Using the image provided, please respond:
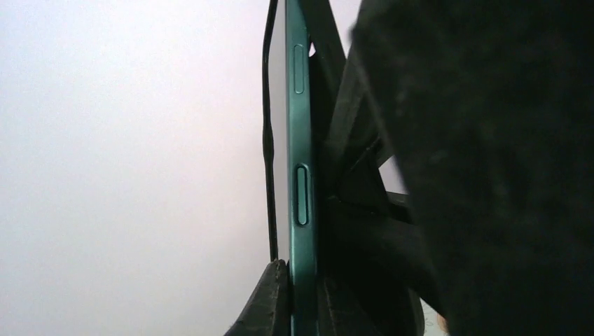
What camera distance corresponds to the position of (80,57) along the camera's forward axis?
1.059ft

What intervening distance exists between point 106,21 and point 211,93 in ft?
0.417

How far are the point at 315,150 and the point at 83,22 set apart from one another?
0.352 meters

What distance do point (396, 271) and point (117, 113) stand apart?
37.4 centimetres

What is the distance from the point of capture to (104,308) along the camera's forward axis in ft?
1.486

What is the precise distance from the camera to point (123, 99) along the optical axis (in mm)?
345

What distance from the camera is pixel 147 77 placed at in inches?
13.44

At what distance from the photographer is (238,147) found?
15.70 inches

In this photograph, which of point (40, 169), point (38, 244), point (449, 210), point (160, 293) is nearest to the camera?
point (449, 210)

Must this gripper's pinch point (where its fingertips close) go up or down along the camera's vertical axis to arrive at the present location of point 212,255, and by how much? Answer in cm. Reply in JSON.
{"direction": "down", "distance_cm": 10.0}

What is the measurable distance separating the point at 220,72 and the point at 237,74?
0.020 m

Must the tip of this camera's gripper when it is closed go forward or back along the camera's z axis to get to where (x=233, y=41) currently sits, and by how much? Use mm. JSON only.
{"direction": "forward", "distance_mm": 253}

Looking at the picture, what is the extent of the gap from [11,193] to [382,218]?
456mm

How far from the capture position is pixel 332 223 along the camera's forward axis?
0.301 ft

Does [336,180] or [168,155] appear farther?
[168,155]

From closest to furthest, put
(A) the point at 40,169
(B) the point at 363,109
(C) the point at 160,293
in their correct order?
1. (B) the point at 363,109
2. (A) the point at 40,169
3. (C) the point at 160,293

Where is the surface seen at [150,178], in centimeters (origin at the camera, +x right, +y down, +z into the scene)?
(-19.0, 1.4, 38.7)

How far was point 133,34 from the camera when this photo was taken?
12.78 inches

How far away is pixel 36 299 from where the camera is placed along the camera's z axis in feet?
1.379

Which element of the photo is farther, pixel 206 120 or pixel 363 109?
pixel 206 120

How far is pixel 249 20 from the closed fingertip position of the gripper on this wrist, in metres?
0.323

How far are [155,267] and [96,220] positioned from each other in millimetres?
108

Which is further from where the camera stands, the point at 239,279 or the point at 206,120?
the point at 239,279

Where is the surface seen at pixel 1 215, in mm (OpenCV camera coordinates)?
(-359, 58, 363)

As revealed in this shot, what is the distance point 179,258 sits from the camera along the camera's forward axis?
448 millimetres

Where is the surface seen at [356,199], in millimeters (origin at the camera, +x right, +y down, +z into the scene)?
(18, 10, 91)

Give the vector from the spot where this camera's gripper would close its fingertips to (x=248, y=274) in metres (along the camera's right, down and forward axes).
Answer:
(-0.083, 0.141, 0.398)
